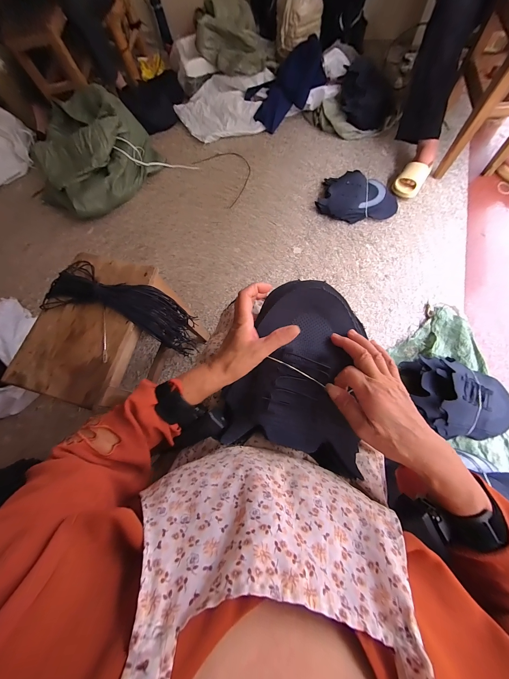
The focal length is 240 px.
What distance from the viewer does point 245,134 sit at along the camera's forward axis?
3.969ft

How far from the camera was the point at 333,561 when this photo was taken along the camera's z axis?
184mm

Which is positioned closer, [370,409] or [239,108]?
[370,409]

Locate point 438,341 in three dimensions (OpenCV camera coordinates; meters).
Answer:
(0.620, 0.008, 0.796)

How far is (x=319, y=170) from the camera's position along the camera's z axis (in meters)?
1.104

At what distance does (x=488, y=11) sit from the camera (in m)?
0.792

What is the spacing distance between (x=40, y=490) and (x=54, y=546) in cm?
7.9

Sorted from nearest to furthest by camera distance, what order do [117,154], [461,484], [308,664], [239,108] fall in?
[308,664] → [461,484] → [117,154] → [239,108]

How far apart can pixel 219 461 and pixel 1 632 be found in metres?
0.171

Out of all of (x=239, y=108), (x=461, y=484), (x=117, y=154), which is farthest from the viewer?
(x=239, y=108)

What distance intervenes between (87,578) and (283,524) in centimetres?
14.1

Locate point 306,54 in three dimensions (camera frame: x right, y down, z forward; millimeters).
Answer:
(238, -1307, 1087)

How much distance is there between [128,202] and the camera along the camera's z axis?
1.102 metres

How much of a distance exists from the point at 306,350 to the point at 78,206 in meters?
1.225

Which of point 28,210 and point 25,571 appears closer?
point 25,571

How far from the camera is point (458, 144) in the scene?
0.905 meters

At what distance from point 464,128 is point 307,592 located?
4.530ft

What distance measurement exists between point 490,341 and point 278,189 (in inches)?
40.05

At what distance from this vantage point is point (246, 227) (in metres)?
1.039

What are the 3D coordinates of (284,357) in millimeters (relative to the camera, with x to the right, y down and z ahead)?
(41, 24, 324)

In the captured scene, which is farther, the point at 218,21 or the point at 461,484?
the point at 218,21

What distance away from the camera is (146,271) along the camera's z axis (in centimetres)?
52.7

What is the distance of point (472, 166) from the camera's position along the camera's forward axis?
3.543 feet
